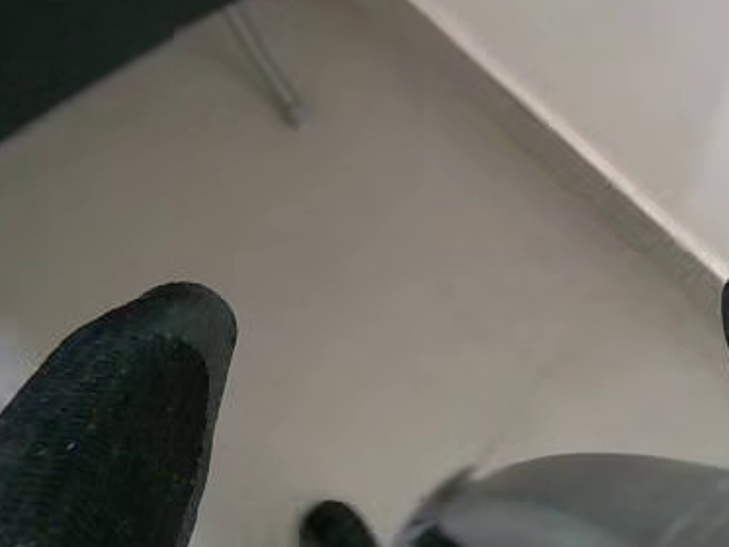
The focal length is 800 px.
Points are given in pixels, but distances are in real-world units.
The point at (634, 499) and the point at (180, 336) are 28.8 centimetres apart.
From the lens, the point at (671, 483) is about 32.4 centimetres away.
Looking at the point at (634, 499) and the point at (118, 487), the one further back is the point at (634, 499).
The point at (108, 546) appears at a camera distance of 7.0 centimetres.
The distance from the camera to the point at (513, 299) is 98.1 centimetres.
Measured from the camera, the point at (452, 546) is 43.8 centimetres away.
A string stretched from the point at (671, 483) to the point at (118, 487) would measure 30.0 centimetres.
